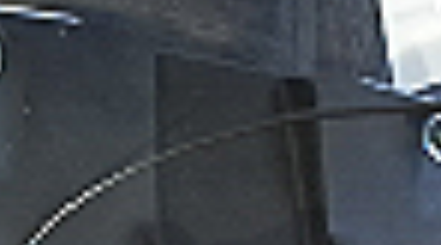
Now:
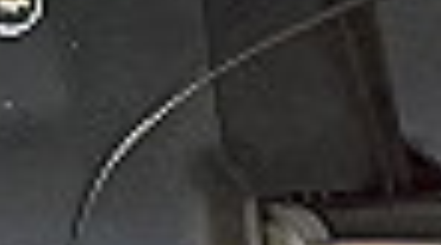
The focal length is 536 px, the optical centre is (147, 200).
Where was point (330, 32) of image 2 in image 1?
[275, 129]
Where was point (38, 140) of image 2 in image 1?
out of view
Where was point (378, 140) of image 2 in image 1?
[307, 236]
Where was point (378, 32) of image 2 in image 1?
[318, 136]
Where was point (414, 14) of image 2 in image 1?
[352, 124]
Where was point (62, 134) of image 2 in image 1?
[0, 194]
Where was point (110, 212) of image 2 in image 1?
out of view
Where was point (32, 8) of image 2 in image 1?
out of view
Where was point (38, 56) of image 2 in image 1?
out of view
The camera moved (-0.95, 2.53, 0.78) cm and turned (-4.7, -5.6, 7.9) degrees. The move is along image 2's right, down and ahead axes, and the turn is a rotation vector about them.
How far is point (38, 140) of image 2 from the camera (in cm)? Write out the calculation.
In image 1: out of view, so can't triangulate
Depth by eye: about 41.4 cm
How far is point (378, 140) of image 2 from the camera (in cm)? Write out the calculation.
In image 1: (307, 236)
Lens distortion: small
Corrected for the turn = (307, 236) rotated by (4.7, 5.6, -7.9) degrees = (366, 166)
Parallax in y = 166 - 140 = 26 px
Pixels from centre = 166 - 200 = -34 px
Depth = (focal length * move down - pixels from centre * move ahead) / parallax = (536 * 2.53 - (-34) * 0.78) / 26 = (1356.08 - (-26.52)) / 26 = 1382.6 / 26 = 53.2 cm
